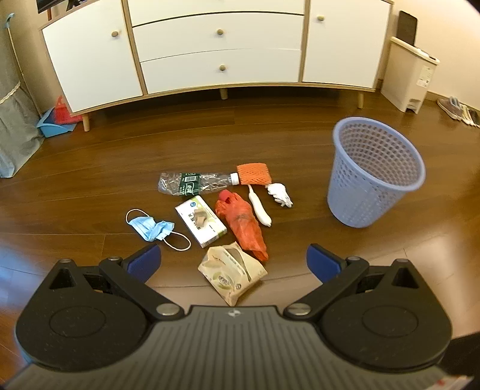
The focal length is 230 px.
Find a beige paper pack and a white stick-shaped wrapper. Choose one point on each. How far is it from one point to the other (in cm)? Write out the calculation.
Beige paper pack: pixel (232, 274), depth ≈ 41.1 cm
White stick-shaped wrapper: pixel (259, 206), depth ≈ 57.1 cm
Gap in the image plane ≈ 13.9 cm
Depth gap = 57.1 − 41.1 = 16.0 cm
Distance = √(gap in the image plane² + depth gap²) = √(13.9² + 16.0²) = 21.2 cm
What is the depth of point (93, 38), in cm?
54.6
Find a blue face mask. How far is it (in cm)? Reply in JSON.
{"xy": [151, 229], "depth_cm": 50.5}
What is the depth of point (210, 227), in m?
0.524
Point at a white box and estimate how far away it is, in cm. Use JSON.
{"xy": [209, 231], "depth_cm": 51.6}
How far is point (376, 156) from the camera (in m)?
0.522
